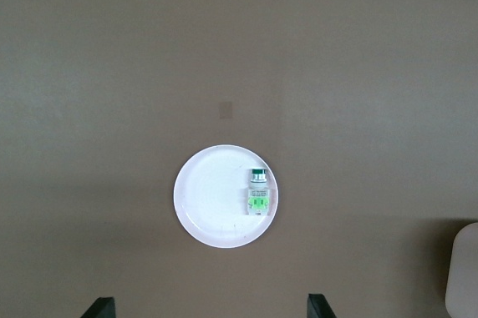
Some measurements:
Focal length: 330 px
1. With the camera turning rightward, would whatever is at the centre of the current view leave the shot later or earlier than the box at (475, 276)?
earlier
2. Would pulling the box at (475, 276) to the left bring it closer to the centre of the photo?
yes
